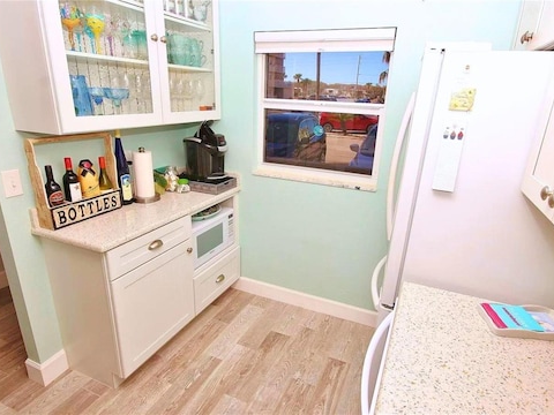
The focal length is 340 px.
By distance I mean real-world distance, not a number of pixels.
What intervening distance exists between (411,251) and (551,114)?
2.13 ft

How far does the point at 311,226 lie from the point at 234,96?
1.04 meters

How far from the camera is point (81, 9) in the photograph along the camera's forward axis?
1544 mm

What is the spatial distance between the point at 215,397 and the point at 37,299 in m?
1.04

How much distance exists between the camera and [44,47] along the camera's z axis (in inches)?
53.4

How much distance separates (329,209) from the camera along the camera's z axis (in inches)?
88.9

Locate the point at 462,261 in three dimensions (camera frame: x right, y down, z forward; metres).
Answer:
(0.71, 0.21, 1.28)

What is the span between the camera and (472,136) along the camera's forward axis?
117 centimetres

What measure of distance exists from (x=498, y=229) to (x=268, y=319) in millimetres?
1646

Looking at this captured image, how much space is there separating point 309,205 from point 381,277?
0.67 meters

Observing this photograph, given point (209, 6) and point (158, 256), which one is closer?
point (158, 256)

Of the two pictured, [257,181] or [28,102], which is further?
[257,181]

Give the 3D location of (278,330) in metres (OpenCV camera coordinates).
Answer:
(0.01, 0.84, 2.31)

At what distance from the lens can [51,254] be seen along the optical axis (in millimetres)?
1707

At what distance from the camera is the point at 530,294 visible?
3.98ft

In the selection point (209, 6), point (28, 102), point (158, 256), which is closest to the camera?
point (28, 102)

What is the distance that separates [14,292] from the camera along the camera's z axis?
1708mm

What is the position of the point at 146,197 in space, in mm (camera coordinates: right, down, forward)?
(-764, -57, 1998)

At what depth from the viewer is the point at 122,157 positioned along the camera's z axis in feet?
6.36

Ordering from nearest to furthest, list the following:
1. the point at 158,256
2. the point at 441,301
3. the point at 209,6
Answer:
the point at 441,301, the point at 158,256, the point at 209,6

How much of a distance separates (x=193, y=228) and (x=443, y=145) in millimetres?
1458

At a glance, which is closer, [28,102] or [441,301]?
[441,301]

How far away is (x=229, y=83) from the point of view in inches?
91.3
